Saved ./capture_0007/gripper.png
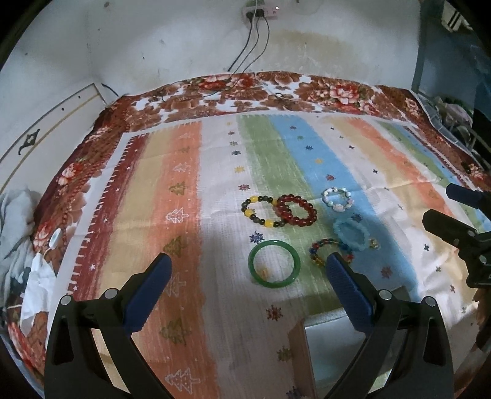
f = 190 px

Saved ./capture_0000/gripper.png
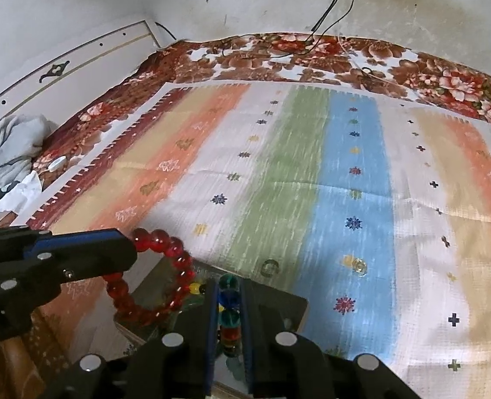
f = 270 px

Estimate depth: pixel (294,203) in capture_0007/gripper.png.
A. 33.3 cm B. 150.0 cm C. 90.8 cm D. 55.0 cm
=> A
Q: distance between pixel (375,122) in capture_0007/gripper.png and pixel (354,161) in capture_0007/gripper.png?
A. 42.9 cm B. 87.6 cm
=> A
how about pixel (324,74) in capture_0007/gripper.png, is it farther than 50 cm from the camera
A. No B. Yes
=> B
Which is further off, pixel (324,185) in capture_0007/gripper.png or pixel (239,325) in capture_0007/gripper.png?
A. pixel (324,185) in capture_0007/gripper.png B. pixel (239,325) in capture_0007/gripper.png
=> A
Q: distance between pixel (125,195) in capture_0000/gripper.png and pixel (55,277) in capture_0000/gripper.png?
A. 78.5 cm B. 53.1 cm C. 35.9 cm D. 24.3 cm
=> C
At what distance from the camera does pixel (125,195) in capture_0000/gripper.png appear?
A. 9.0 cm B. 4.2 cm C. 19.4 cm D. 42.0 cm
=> D
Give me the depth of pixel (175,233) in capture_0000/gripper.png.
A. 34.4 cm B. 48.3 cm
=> A
